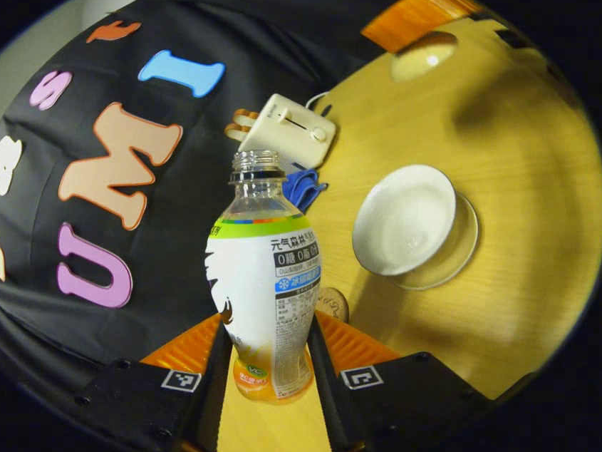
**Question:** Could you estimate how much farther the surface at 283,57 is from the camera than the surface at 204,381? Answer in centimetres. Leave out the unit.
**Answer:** 51.7

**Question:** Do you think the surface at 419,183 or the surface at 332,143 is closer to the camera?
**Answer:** surface at 419,183

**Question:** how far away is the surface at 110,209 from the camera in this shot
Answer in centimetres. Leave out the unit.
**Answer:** 47.2

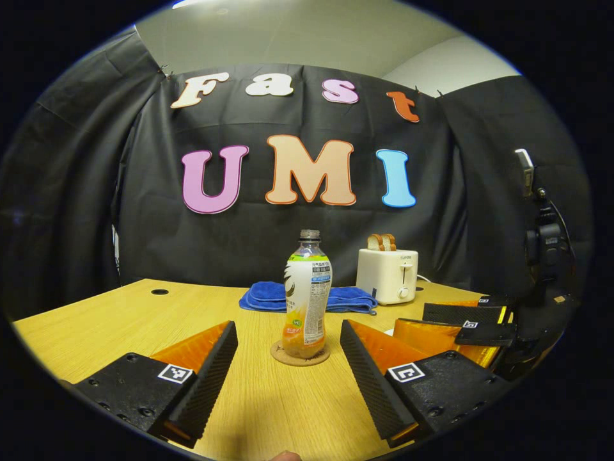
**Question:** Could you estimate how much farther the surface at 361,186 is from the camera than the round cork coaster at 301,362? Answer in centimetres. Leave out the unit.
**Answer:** 58.1

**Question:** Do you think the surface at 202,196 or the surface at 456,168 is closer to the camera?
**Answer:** surface at 202,196

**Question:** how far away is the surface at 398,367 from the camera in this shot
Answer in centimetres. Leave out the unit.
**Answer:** 6.7

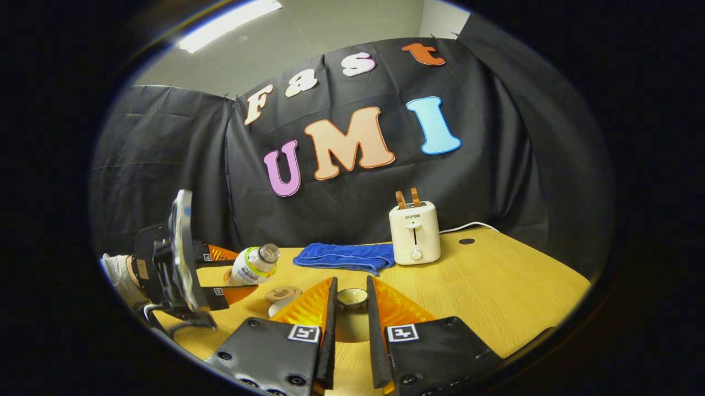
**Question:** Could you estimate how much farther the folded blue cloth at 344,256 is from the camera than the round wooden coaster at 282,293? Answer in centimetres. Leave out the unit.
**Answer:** 17.2

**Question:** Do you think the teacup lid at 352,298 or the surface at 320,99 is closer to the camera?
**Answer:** teacup lid at 352,298

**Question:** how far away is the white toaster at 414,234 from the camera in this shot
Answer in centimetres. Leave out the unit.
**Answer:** 41.5

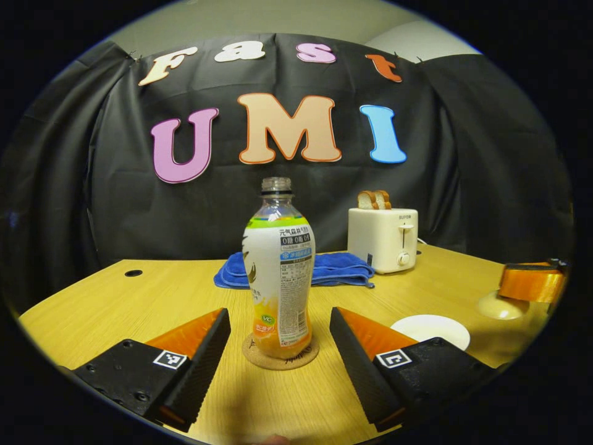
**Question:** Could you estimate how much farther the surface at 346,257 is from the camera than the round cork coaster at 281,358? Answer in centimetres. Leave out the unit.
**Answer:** 30.2

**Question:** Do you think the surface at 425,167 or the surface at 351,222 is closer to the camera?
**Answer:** surface at 351,222

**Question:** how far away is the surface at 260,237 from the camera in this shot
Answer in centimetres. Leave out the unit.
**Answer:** 13.7

